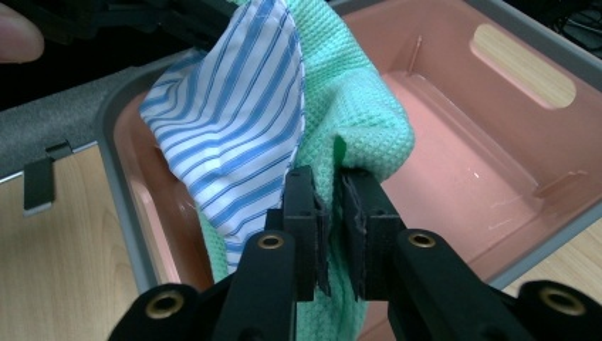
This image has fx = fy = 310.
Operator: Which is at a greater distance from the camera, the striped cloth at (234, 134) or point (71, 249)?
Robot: point (71, 249)
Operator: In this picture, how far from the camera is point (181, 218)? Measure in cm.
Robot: around 22.2 centimeters
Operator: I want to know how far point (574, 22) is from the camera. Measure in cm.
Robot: around 140.0 centimeters
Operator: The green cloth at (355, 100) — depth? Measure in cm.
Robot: around 10.2 centimeters
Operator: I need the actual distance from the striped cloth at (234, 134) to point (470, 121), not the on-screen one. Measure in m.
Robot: around 0.223 meters
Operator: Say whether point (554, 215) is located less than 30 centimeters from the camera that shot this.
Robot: yes
